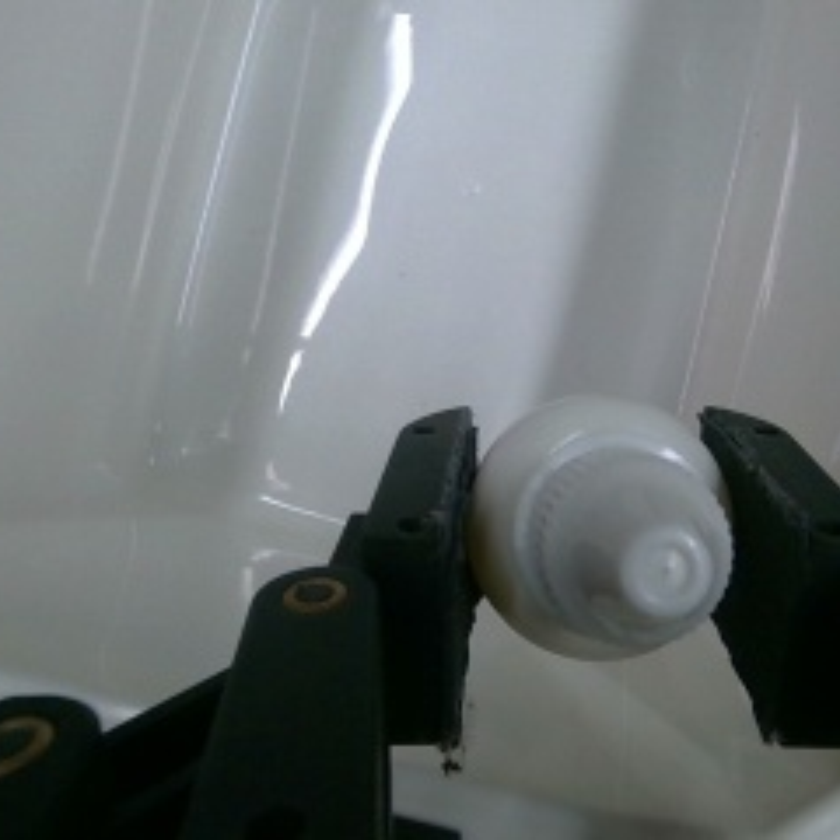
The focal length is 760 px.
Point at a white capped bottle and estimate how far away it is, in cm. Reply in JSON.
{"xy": [596, 526], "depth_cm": 8.3}
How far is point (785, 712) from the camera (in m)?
0.08
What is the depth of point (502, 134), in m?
0.22
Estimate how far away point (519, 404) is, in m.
0.22
